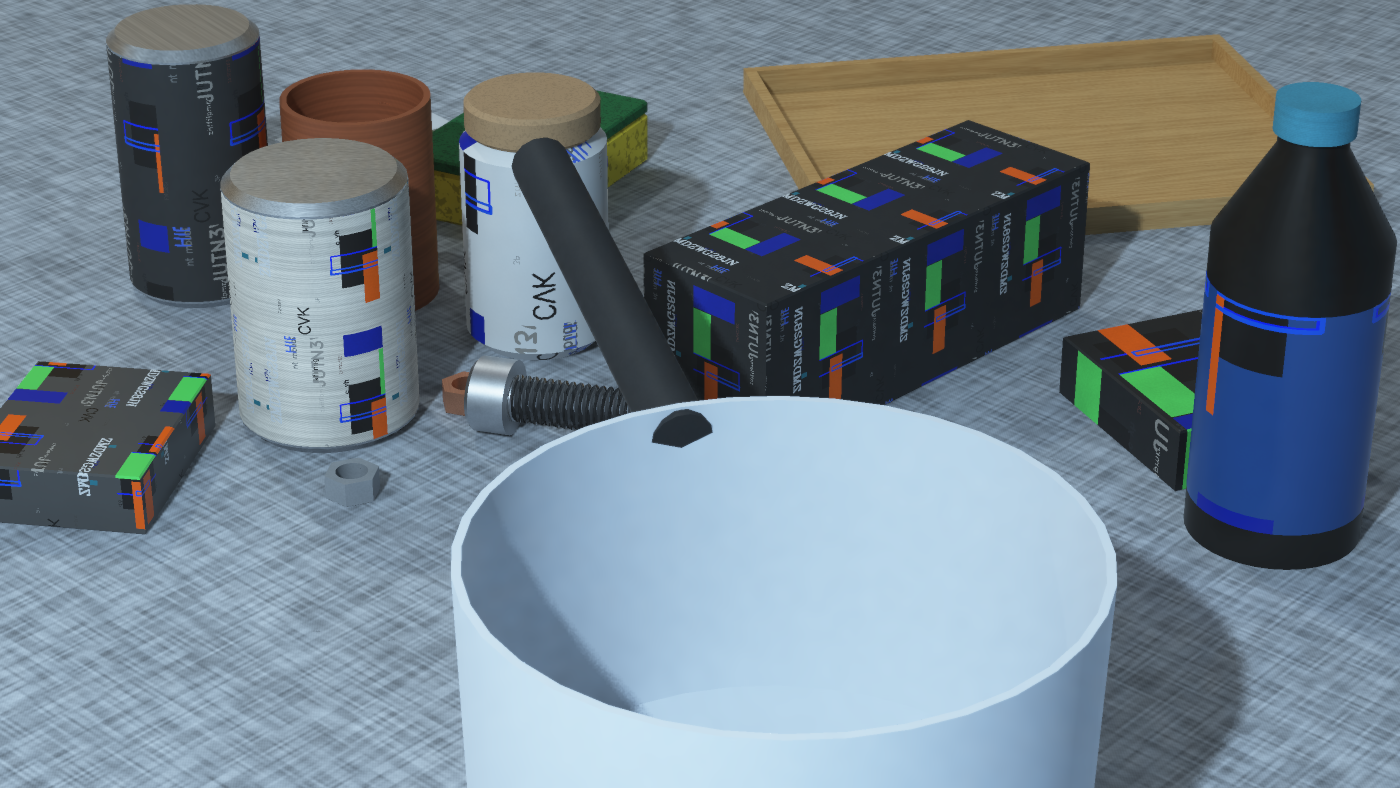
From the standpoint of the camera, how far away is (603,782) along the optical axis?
78.6 centimetres

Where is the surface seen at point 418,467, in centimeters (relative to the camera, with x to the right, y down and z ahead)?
(-11.3, 2.9, 113.1)

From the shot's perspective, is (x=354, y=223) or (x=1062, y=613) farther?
(x=354, y=223)

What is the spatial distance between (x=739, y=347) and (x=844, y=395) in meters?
0.059

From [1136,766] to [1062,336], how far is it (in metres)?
0.324

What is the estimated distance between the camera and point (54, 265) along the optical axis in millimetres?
1299

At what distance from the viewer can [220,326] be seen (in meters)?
1.243

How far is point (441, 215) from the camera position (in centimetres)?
133.9

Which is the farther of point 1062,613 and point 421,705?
point 421,705

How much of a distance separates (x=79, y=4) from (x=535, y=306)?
53.5 cm

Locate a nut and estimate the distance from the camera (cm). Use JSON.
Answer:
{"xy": [352, 482], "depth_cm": 109.9}

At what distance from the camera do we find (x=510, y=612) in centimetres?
90.9

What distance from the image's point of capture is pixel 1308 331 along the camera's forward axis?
101.5 cm

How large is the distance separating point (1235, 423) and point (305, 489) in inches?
14.25

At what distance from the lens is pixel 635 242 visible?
4.338 feet

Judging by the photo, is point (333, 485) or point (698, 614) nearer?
point (698, 614)

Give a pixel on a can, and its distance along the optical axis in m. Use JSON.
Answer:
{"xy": [182, 141], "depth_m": 1.218}

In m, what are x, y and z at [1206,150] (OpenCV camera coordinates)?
(0.254, -0.122, 1.414)

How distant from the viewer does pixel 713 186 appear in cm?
138.1
